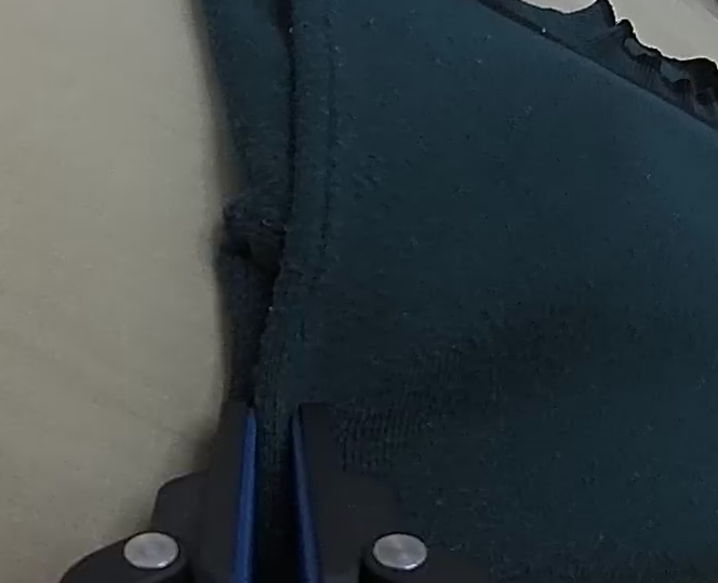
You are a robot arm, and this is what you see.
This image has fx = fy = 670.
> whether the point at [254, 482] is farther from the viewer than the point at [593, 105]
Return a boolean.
false
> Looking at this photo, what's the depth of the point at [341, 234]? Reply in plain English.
I'd estimate 142 millimeters.
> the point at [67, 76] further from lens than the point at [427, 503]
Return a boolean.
true
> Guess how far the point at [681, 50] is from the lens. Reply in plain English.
It's 403 millimeters away.
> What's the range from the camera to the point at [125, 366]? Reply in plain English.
That's 117 millimeters.
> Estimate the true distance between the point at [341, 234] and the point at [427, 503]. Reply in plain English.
That's roughly 59 millimeters.
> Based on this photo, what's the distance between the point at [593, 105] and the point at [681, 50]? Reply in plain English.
Around 242 millimeters, point to point.
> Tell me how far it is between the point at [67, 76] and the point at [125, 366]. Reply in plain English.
It's about 83 millimeters.
